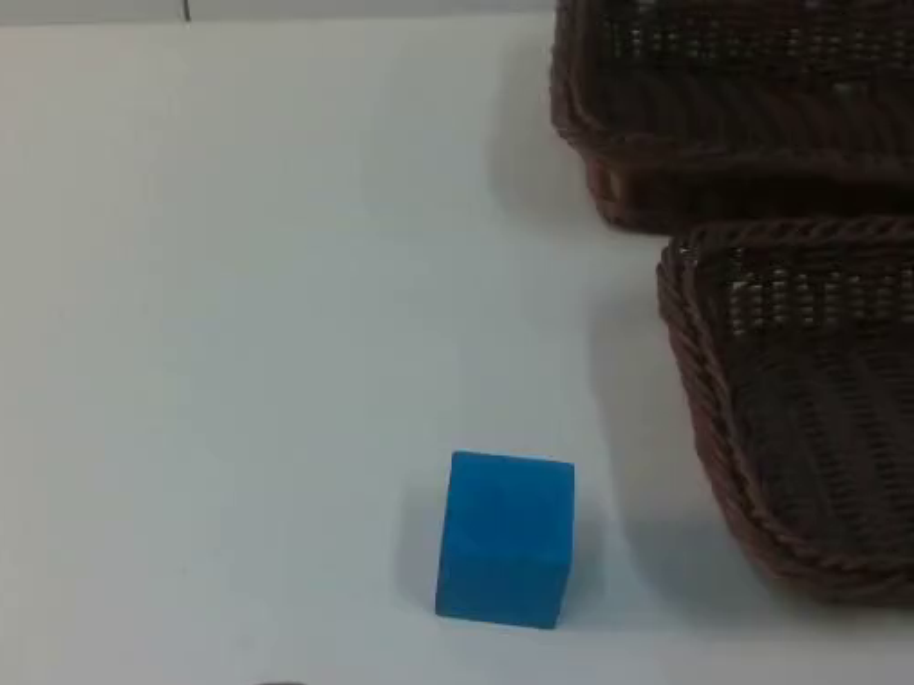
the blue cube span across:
49 millimetres
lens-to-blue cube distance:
419 millimetres
